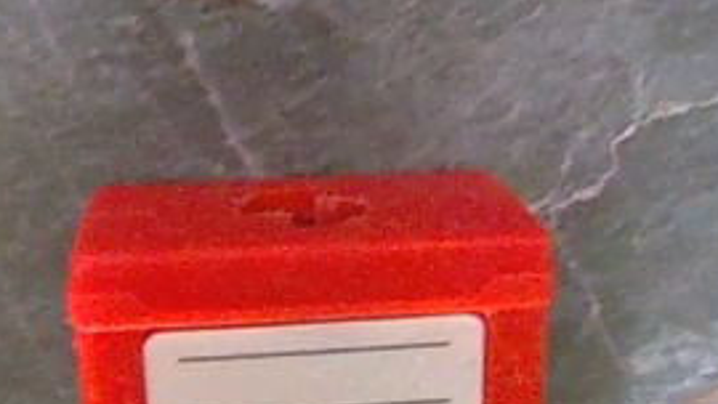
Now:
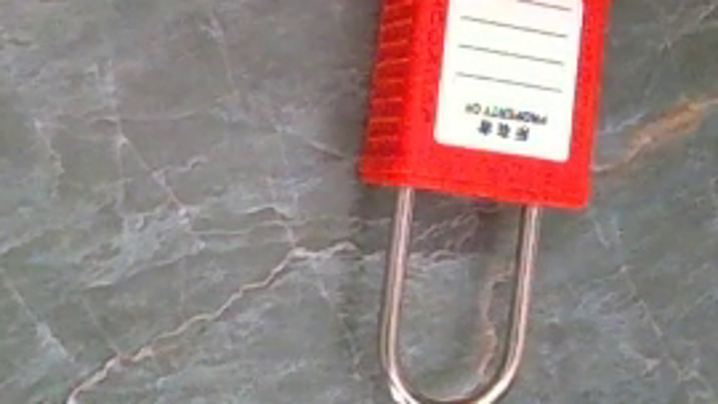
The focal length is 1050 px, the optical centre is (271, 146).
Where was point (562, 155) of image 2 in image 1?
out of view
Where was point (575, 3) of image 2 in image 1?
[460, 328]
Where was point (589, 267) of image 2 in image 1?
out of view
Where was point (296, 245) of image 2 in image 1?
out of view
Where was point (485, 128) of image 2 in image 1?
out of view
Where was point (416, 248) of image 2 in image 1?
out of view
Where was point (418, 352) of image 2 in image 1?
out of view
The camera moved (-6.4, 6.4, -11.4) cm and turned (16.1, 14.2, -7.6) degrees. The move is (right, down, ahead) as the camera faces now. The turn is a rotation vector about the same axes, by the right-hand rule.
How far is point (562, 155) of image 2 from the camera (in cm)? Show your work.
In image 1: out of view, so can't triangulate
Depth ≈ 18.9 cm
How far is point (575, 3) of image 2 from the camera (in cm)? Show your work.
In image 1: (460, 328)
Lens distortion: small
Corrected for the turn = (460, 328) rotated by (-16.1, -14.2, 7.6) degrees = (153, 661)
Disparity in y = 661 - 3 = 658 px
Pixels from centre = 661 - 146 = 515 px
Depth = (focal length * move down - pixels from centre * move ahead) / disparity = (1050 * 6.4 - 515 * (-11.4)) / 658 = (6720 - (-5871)) / 658 = 12591 / 658 = 19.1 cm
